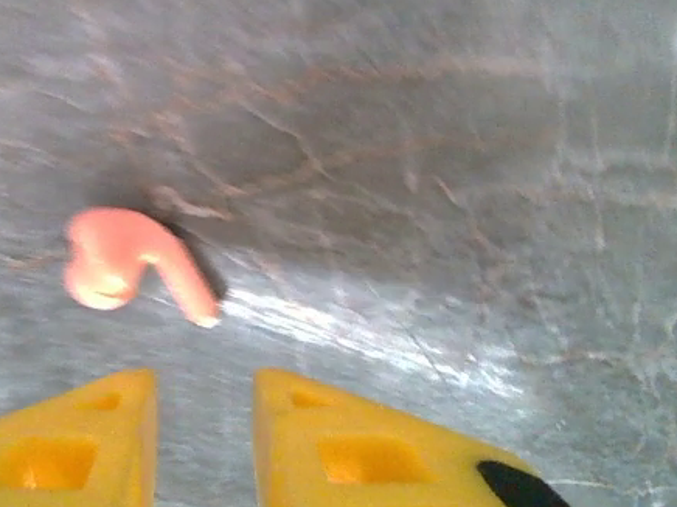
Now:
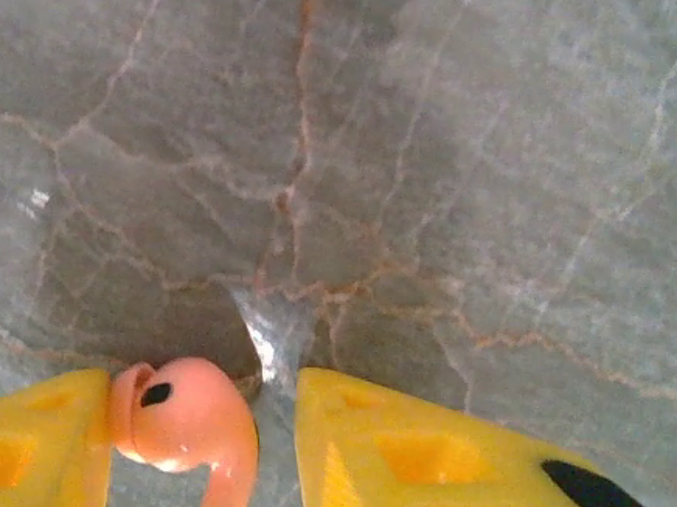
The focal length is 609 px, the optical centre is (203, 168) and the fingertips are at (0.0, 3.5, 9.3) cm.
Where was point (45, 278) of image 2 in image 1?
[5, 202]
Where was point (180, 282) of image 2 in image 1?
[77, 161]
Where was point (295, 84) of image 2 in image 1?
out of view
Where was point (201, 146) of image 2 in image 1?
[35, 59]
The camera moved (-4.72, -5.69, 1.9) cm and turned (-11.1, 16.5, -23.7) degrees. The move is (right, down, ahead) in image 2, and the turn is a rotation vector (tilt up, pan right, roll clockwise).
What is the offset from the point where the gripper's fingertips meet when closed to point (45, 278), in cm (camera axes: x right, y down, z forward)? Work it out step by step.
In image 1: (5, 202)
Lens distortion: small
With the camera's turn undone = (5, 202) rotated by (11.1, -16.5, 23.7) degrees = (-188, -56)
Parallax in y = -56 - 278 = -334 px
Pixels from centre = -56 - 168 = -224 px
Depth = (focal length * move down - pixels from centre * move ahead) / parallax = (609 * (-5.69) - (-224) * 1.9) / (-334) = (-3465.21 - (-425.6)) / (-334) = -3039.61 / (-334) = 9.1 cm
Right of the camera = (x - centre x) * depth / focal length = (45 - 203) * 9.1 / 609 = -2.4 cm
Down from the camera = (y - centre y) * depth / focal length = (278 - 168) * 9.1 / 609 = 1.6 cm
From the fingertips = (right, down, depth) - fingertips = (-2.4, 1.6, 9.1) - (0.0, 3.5, 9.3) = (-2.4, -1.9, -0.2) cm
Is that point where the fingertips would close? maybe
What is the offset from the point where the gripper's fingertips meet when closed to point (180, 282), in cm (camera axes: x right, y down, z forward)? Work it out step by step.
In image 1: (77, 161)
Lens distortion: small
With the camera's turn undone = (77, 161) rotated by (11.1, -16.5, 23.7) degrees = (-83, -61)
Parallax in y = -61 - 282 = -343 px
Pixels from centre = -61 - 168 = -229 px
Depth = (focal length * move down - pixels from centre * move ahead) / parallax = (609 * (-5.69) - (-229) * 1.9) / (-343) = (-3465.21 - (-435.1)) / (-343) = -3030.11 / (-343) = 8.8 cm
Right of the camera = (x - centre x) * depth / focal length = (180 - 203) * 8.8 / 609 = -0.3 cm
Down from the camera = (y - centre y) * depth / focal length = (282 - 168) * 8.8 / 609 = 1.6 cm
From the fingertips = (right, down, depth) - fingertips = (-0.3, 1.6, 8.8) - (0.0, 3.5, 9.3) = (-0.3, -1.9, -0.5) cm
Is that point where the fingertips would close? no
